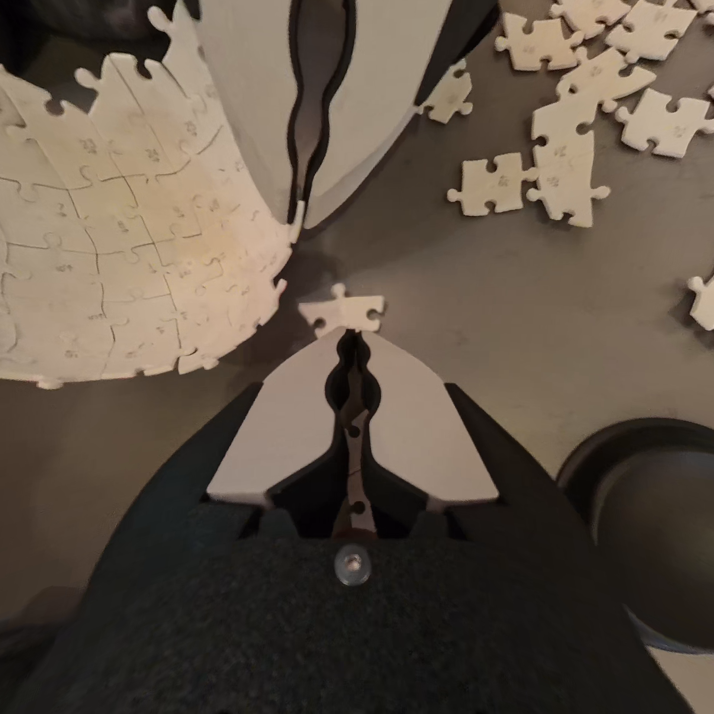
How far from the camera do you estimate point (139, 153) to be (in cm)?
13.3

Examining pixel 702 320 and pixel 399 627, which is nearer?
pixel 399 627

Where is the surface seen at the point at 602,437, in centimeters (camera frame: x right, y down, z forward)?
(10.6, 3.4, 12.9)

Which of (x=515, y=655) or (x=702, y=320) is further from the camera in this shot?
(x=702, y=320)

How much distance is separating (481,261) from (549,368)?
5.8 centimetres

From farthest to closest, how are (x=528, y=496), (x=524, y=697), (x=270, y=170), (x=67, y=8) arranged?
(x=67, y=8), (x=270, y=170), (x=528, y=496), (x=524, y=697)

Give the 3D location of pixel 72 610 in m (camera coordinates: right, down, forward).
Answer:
(-0.142, 0.127, 0.149)

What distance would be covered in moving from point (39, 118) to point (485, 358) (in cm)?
20.5

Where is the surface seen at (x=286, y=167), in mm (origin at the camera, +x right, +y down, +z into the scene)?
(-23, -62, 98)

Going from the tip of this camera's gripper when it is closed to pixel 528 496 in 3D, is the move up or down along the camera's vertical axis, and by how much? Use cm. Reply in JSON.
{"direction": "down", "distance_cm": 4.0}

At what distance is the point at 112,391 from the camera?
0.158 metres

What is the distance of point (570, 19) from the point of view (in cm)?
14.5

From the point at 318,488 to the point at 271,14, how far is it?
4.53 inches

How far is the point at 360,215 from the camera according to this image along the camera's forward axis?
152 mm

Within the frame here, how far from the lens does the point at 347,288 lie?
149mm

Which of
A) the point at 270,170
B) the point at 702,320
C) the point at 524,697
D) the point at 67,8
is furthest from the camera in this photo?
the point at 67,8

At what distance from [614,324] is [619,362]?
0.017m

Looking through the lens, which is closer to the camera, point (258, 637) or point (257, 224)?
point (258, 637)

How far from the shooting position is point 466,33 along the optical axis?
0.264 ft

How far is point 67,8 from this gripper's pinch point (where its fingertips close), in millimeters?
211

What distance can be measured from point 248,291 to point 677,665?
23.8cm

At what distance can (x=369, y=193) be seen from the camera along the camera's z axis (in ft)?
0.500

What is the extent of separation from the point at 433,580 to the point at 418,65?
123mm

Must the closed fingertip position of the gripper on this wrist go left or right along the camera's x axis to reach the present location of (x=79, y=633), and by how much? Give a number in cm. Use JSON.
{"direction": "left", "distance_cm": 4.0}

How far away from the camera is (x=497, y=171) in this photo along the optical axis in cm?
14.4

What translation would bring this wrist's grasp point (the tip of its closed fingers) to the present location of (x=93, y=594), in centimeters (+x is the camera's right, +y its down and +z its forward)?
(-4.2, 4.9, -9.5)

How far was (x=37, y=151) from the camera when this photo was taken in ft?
0.388
